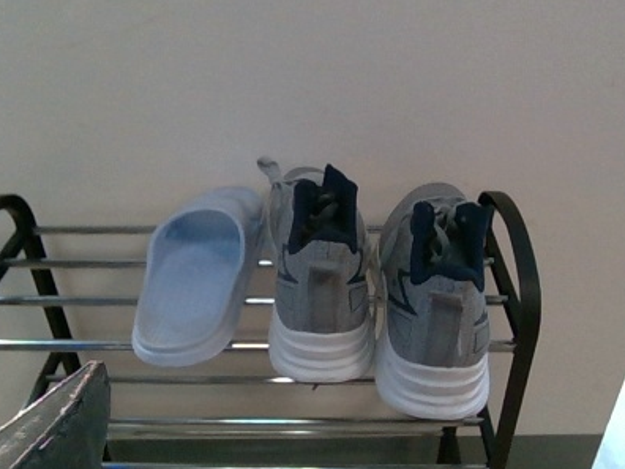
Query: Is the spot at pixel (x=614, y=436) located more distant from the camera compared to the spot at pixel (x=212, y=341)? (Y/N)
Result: Y
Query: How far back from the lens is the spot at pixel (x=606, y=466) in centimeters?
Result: 104.9 centimetres
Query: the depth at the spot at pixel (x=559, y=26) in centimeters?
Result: 49.6 centimetres
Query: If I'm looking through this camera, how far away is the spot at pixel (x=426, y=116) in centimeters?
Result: 53.5 centimetres
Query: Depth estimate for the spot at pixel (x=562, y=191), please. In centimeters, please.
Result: 56.9 centimetres
